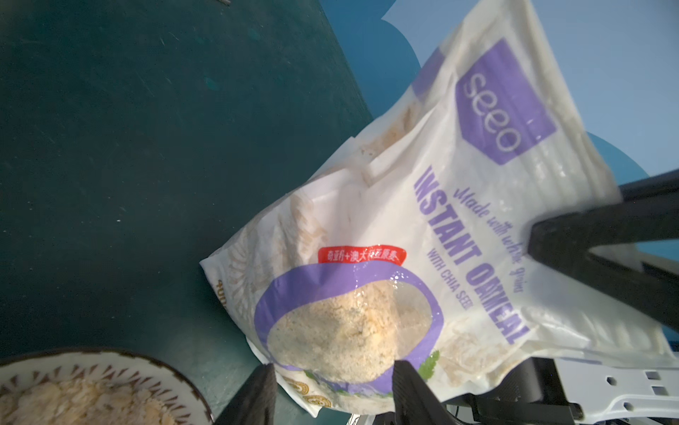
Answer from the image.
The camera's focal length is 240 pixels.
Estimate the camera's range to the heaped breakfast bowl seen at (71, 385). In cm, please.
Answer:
9.0
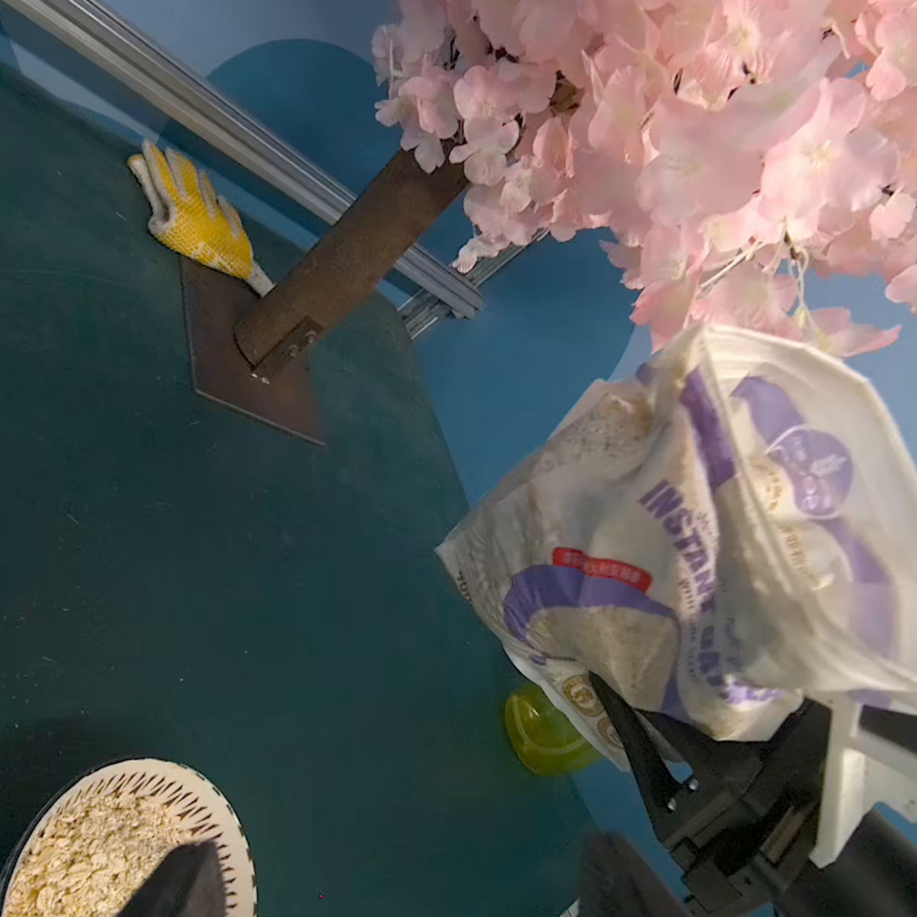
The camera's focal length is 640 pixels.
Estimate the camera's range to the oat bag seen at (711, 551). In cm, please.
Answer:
19.3
